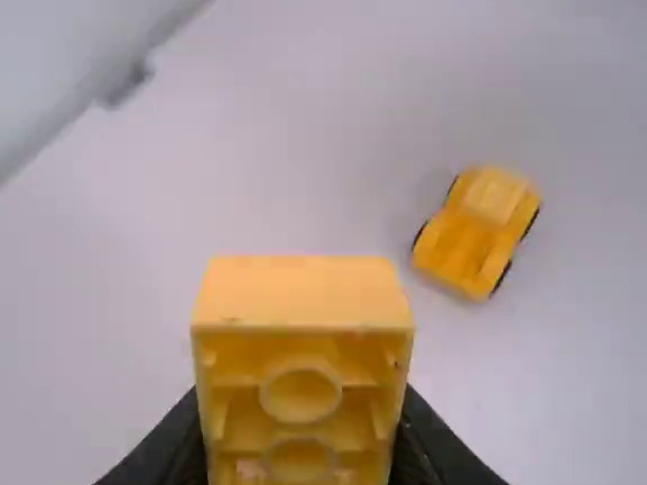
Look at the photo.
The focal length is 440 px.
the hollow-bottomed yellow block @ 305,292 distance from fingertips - 0.033m
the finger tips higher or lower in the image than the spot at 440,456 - higher
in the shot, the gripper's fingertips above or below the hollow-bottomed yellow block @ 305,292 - below
